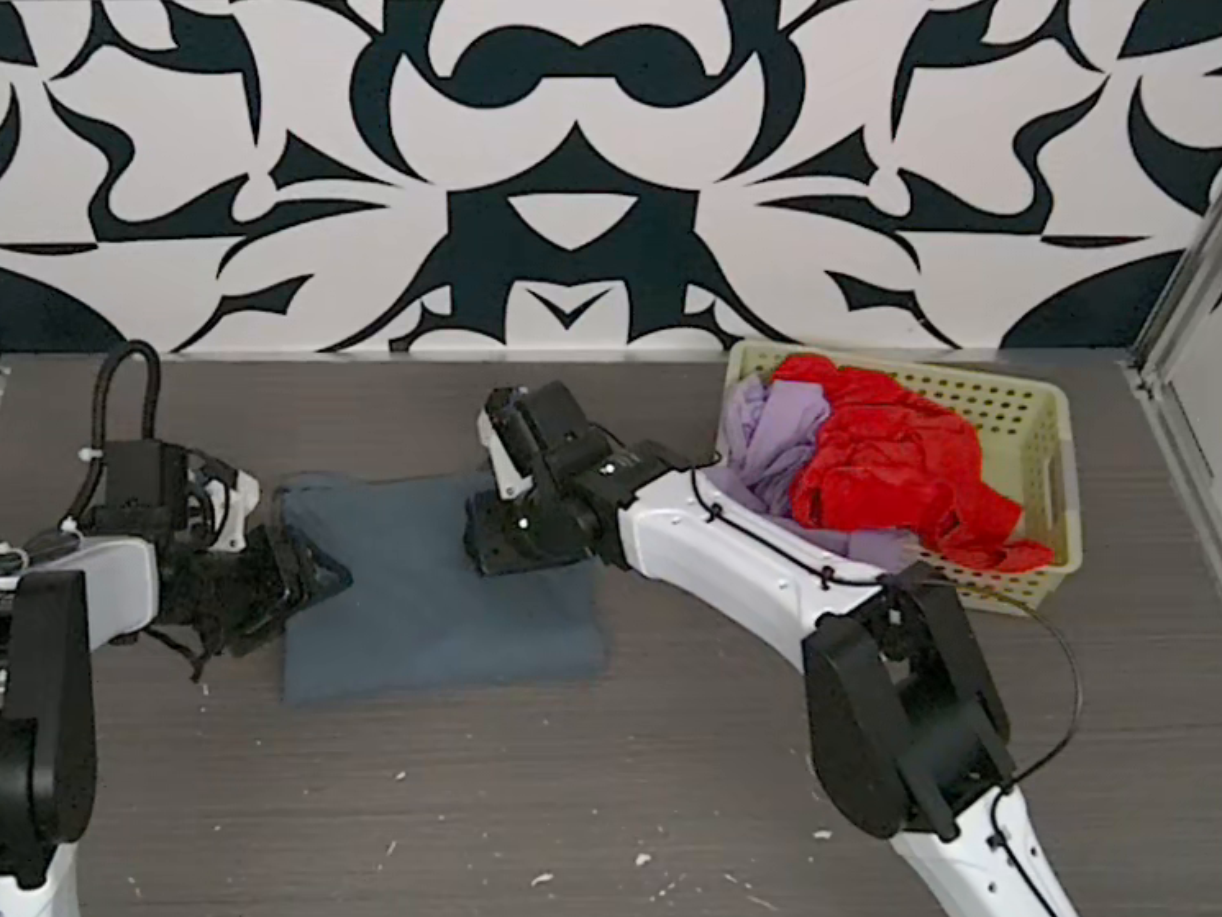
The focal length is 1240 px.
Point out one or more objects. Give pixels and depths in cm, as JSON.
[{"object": "red t shirt", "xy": [884, 460], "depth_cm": 100.3}]
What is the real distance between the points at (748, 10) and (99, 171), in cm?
58.1
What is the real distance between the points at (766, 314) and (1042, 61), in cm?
33.7
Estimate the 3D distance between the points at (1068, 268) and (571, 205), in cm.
49.0
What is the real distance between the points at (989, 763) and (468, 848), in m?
0.400
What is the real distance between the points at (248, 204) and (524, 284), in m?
0.273
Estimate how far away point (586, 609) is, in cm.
102.0
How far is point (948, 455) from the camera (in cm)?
104.1
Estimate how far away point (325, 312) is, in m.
1.235
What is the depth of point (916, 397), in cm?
113.8
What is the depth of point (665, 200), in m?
1.151
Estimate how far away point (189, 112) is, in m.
1.067
